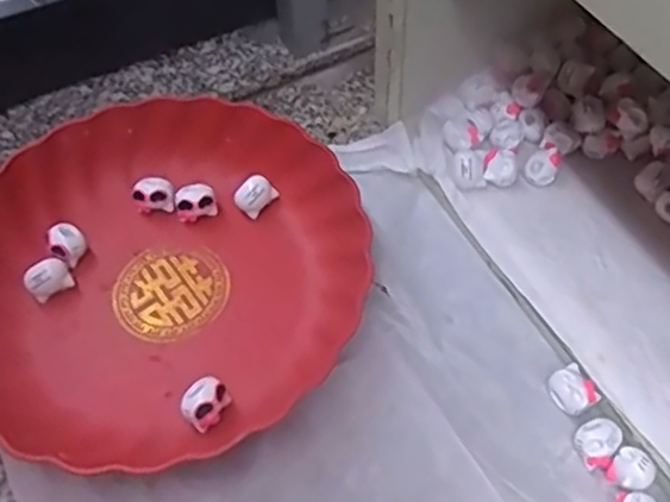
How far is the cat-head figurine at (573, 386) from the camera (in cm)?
42.9
